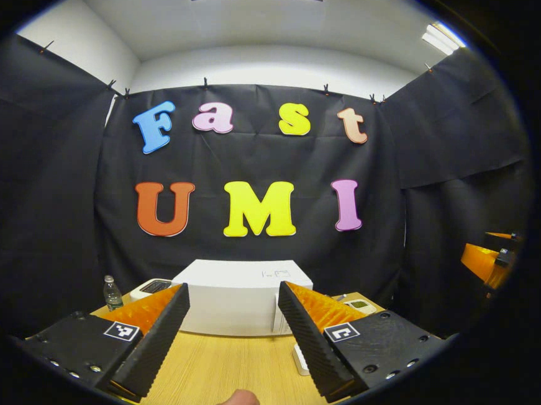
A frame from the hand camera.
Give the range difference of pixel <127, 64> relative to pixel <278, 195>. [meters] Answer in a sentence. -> The depth of pixel <127, 64> exceeds that of pixel <278, 195> by 0.148 m.
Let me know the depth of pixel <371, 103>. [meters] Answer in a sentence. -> The distance between the camera and pixel <371, 103> comes out to 1.122 m.
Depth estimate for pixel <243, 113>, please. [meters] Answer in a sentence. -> Relative to the camera, pixel <243, 113> sits at a depth of 0.980 m.
